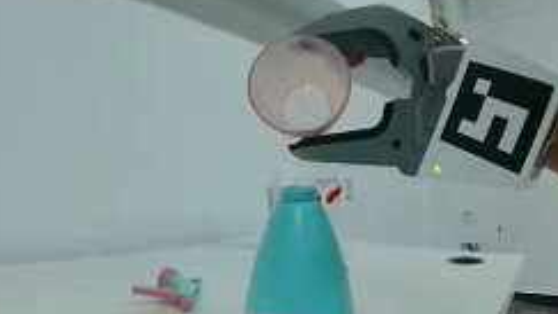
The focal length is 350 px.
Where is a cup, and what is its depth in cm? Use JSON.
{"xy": [297, 85], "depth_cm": 26.8}
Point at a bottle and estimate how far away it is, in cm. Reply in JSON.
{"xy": [301, 253], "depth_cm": 21.4}
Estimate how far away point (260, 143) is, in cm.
98.0
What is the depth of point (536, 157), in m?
0.154
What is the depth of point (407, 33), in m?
0.228
